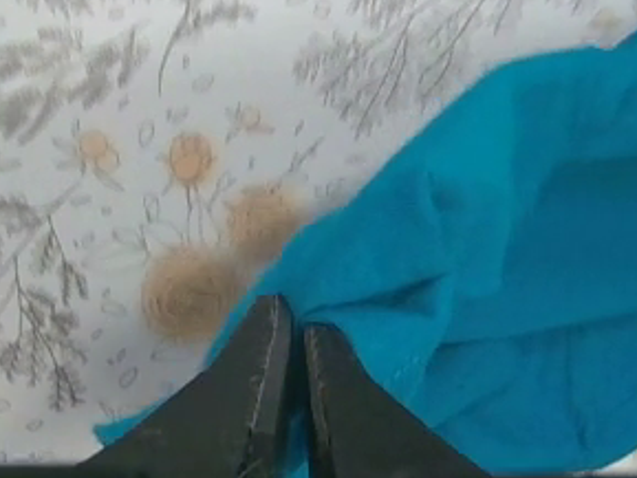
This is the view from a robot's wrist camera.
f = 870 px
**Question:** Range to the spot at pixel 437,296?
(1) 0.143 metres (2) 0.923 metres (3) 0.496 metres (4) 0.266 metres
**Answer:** 1

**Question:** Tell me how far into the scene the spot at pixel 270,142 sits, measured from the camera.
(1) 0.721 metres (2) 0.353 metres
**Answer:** 2

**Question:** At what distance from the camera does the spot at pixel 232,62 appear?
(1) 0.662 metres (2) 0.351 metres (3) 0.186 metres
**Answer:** 2

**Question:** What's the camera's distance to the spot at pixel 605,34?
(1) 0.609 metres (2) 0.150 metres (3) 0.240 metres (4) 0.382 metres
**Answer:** 4

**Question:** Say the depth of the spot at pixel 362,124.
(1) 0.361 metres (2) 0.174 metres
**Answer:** 1

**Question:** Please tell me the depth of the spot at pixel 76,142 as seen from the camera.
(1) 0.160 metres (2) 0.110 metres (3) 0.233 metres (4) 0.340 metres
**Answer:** 4

